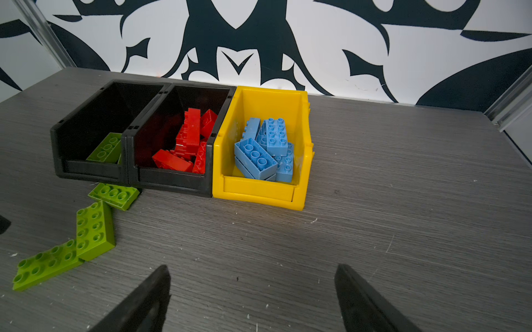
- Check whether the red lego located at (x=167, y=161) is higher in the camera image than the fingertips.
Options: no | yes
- yes
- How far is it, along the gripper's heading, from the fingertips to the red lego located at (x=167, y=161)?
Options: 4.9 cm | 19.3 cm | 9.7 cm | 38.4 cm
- 19.3 cm
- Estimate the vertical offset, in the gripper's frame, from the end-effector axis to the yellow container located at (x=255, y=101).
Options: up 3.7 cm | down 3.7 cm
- up 3.7 cm
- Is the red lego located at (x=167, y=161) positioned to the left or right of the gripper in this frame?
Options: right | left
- left
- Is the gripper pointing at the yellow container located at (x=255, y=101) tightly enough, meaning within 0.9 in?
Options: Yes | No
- No
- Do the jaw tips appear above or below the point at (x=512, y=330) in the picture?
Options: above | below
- above
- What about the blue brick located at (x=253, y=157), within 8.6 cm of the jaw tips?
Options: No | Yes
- No
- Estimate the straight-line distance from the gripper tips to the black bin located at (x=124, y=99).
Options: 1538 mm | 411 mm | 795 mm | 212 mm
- 411 mm
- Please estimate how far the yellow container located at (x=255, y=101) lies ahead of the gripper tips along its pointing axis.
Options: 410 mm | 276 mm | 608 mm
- 276 mm
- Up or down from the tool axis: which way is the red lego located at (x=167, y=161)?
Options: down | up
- down
